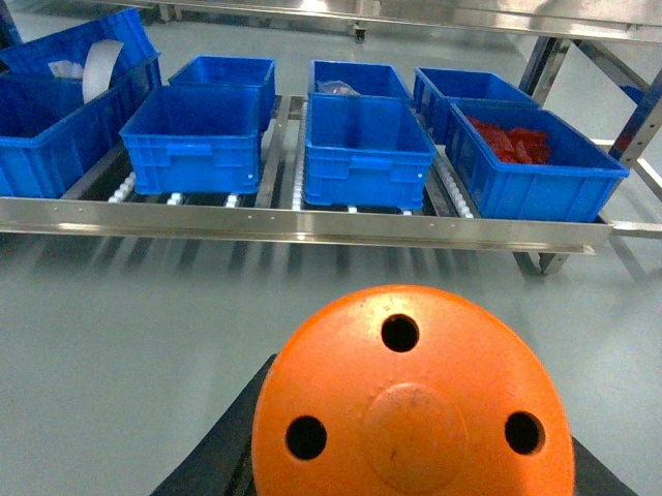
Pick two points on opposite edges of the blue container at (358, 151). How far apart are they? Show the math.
True size: about 31.7 cm
Edges: (306, 149), (434, 155)
Apparent size = sqrt((434 - 306)^2 + (155 - 149)^2) = 128 px
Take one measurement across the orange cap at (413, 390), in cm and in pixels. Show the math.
True size: about 5.6 cm
Edges: (262, 390), (554, 390)
Apparent size = 554 - 262 = 292 px
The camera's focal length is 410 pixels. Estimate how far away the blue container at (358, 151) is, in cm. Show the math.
Distance = focal length * true size / apparent size = 410 * 31.7 / 128 = 101.5 cm
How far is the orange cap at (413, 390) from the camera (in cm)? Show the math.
Distance = focal length * true size / apparent size = 410 * 5.6 / 292 = 7.9 cm
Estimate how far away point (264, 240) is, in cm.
109.0
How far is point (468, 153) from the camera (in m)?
1.24
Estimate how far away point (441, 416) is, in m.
0.07
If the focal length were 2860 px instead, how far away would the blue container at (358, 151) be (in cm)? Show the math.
Distance = focal length * true size / apparent size = 2860 * 31.7 / 128 = 708.3 cm
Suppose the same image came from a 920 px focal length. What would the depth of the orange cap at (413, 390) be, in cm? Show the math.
Distance = focal length * true size / apparent size = 920 * 5.6 / 292 = 17.6 cm
